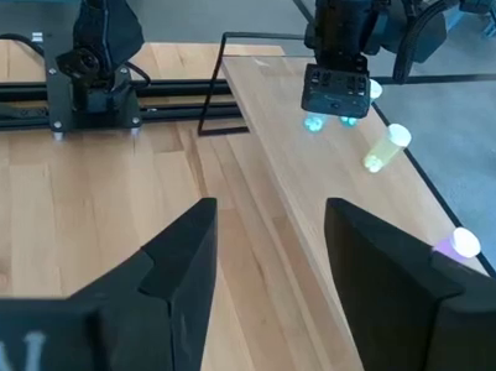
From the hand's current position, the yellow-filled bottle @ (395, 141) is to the right.
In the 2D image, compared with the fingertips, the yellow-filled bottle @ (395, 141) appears higher.
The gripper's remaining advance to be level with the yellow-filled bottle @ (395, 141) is 31.7 centimeters.
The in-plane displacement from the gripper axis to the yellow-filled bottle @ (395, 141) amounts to 17.5 centimeters right and 9.0 centimeters down.
